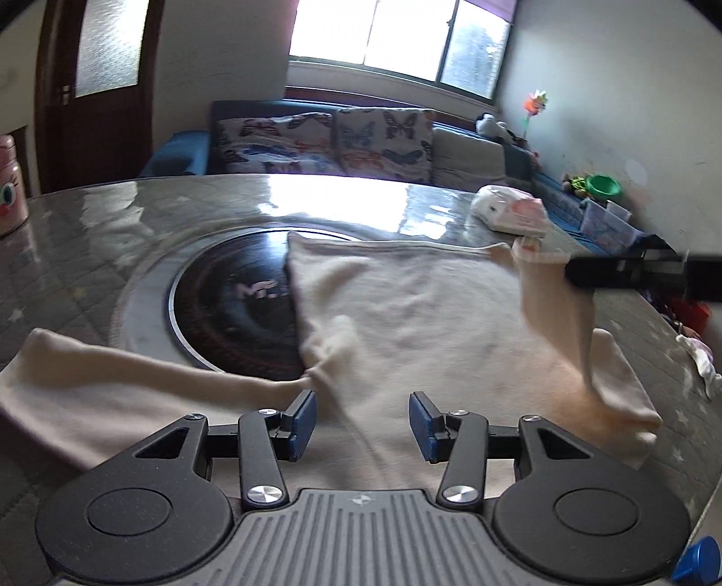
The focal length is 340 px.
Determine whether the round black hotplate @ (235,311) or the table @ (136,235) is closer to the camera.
round black hotplate
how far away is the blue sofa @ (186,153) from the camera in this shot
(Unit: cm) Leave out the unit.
103.9
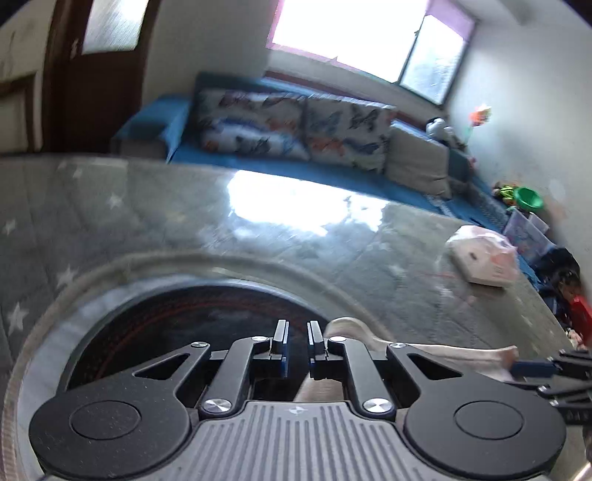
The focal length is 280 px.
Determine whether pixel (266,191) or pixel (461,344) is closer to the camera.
pixel (461,344)
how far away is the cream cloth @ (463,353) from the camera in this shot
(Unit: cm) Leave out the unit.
22.8
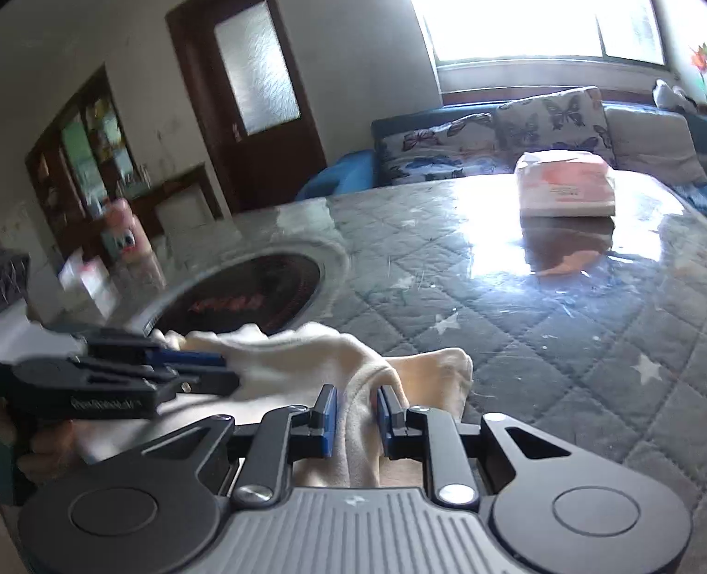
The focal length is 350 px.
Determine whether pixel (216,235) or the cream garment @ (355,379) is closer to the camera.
cream garment @ (355,379)
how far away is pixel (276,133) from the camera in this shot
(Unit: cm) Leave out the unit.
228.7
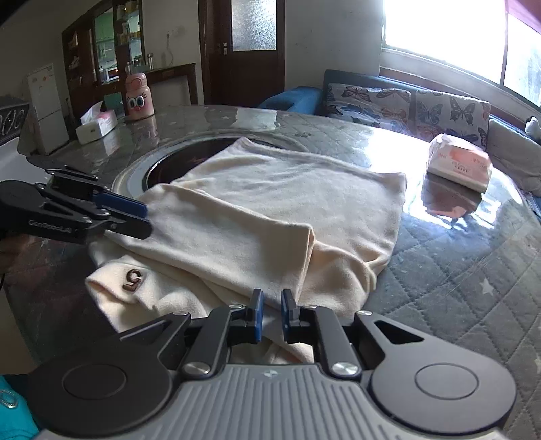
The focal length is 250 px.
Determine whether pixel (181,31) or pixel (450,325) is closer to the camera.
pixel (450,325)
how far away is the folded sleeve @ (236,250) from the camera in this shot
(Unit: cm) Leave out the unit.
21.3
